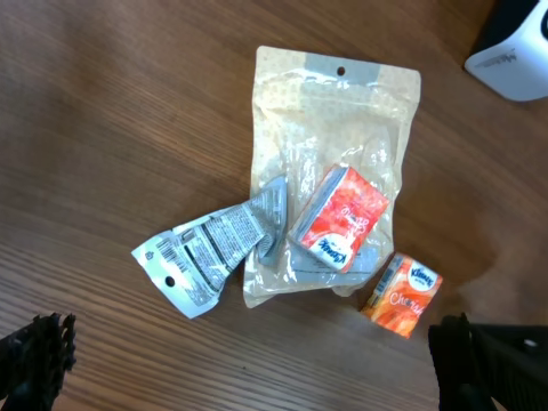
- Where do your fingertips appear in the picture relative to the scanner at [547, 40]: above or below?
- In the picture, the fingertips are below the scanner at [547, 40].
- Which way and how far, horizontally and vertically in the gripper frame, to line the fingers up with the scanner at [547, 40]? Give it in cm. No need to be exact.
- It's 25 cm right and 6 cm up in the gripper's frame.
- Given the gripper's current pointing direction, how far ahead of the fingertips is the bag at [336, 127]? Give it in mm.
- Roughly 241 mm.
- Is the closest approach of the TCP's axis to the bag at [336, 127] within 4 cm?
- No
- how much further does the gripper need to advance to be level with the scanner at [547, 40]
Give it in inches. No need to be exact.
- 10 in.
